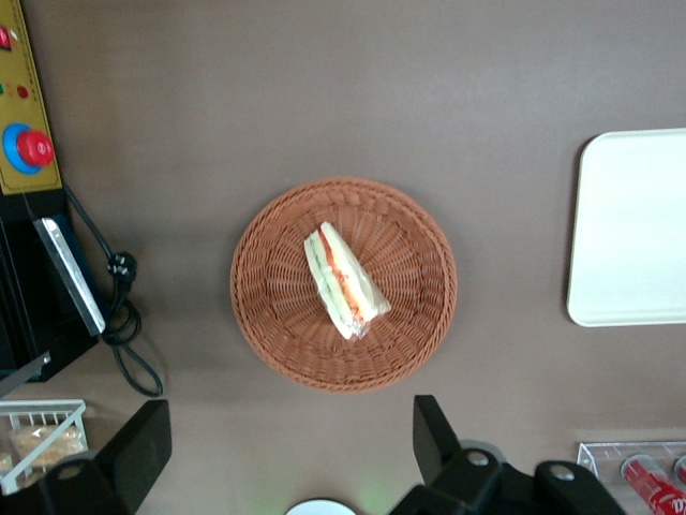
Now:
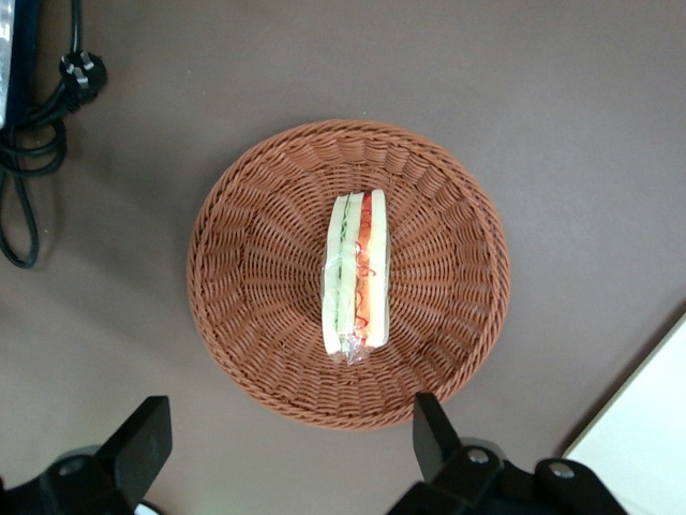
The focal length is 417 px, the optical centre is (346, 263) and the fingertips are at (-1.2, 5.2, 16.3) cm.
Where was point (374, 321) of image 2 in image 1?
[362, 305]
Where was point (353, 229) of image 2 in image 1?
[322, 256]
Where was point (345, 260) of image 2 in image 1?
[327, 278]
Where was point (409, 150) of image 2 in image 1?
[325, 189]
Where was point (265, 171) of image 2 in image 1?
[252, 255]
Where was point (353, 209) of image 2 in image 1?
[316, 244]
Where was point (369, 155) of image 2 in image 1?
[305, 205]
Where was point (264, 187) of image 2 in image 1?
[259, 263]
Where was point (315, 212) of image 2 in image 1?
[298, 258]
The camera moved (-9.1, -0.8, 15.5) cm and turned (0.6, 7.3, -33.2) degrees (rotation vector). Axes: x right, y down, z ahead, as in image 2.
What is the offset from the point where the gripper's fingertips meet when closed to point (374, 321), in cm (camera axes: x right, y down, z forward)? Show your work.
Same point in image 1: (362, 305)
Lens distortion: small
Corrected for the turn = (362, 305) rotated by (-0.6, -7.3, 33.2) degrees = (285, 296)
Disparity in x = 285 - 374 = -89 px
Pixels from centre = 285 - 346 = -61 px
Depth = (focal length * move right - pixels from centre * move ahead) / disparity = (417 * (-9.1) - (-61) * 15.5) / (-89) = (-3794.7 - (-945.5)) / (-89) = -2849.2 / (-89) = 32.0 cm
Right of the camera = (x - centre x) * depth / focal length = (374 - 346) * 32.0 / 417 = 2.1 cm
Down from the camera = (y - centre y) * depth / focal length = (321 - 263) * 32.0 / 417 = 4.5 cm
Offset = (right, down, depth) - fingertips = (2.1, 4.5, 32.0) - (-1.2, 5.2, 16.3) = (3.3, -0.7, 15.7) cm
Between the fingers? no
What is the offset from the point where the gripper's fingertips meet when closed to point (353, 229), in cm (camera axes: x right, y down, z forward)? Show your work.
Same point in image 1: (322, 256)
Lens distortion: small
Corrected for the turn = (322, 256) rotated by (-0.6, -7.3, 33.2) degrees = (278, 233)
Disparity in x = 278 - 353 = -75 px
Pixels from centre = 278 - 346 = -68 px
Depth = (focal length * move right - pixels from centre * move ahead) / disparity = (417 * (-9.1) - (-68) * 15.5) / (-75) = (-3794.7 - (-1054)) / (-75) = -2740.7 / (-75) = 36.5 cm
Right of the camera = (x - centre x) * depth / focal length = (353 - 346) * 36.5 / 417 = 0.6 cm
Down from the camera = (y - centre y) * depth / focal length = (229 - 263) * 36.5 / 417 = -3.0 cm
Offset = (right, down, depth) - fingertips = (0.6, -3.0, 36.5) - (-1.2, 5.2, 16.3) = (1.8, -8.2, 20.2) cm
Between the fingers? no
